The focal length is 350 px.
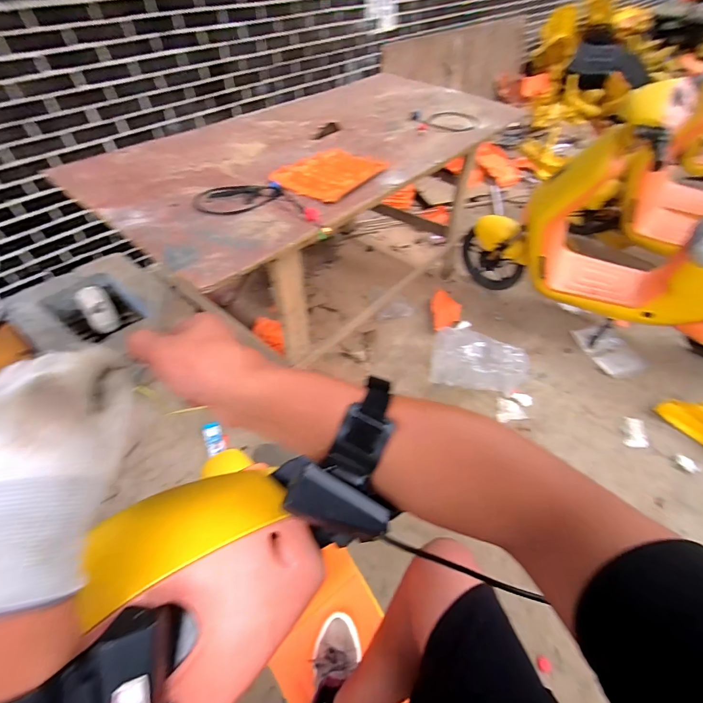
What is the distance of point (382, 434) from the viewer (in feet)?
0.798

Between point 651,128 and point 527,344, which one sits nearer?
point 651,128

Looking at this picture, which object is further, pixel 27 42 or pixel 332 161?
pixel 27 42

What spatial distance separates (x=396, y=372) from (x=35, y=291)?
1.601 meters

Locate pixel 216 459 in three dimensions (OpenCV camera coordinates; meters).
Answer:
(-0.335, 0.270, 0.875)

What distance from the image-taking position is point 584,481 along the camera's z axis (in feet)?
0.738

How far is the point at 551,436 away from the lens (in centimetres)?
139.6

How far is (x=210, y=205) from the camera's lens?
106.3 centimetres

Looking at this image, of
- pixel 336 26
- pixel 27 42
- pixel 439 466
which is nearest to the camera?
pixel 439 466

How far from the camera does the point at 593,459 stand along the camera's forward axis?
1.377 meters

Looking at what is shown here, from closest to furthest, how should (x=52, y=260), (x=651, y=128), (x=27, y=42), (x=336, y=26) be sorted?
(x=651, y=128)
(x=27, y=42)
(x=52, y=260)
(x=336, y=26)

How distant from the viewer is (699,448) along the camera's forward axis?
4.387 feet

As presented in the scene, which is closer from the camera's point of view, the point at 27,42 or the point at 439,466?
the point at 439,466

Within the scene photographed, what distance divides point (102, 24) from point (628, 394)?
2.671 metres

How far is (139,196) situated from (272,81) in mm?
1609

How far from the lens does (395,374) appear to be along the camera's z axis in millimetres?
1615

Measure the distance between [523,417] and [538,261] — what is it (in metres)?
0.706

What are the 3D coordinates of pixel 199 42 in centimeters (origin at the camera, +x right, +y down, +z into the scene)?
(-73.2, -148.6, 173.9)

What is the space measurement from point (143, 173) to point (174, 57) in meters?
0.986

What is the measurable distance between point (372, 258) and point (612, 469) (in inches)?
63.56

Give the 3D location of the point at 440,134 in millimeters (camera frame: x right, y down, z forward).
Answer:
(354, -859, 1415)

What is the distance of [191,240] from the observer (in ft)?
3.075

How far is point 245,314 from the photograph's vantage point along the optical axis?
1.976 meters
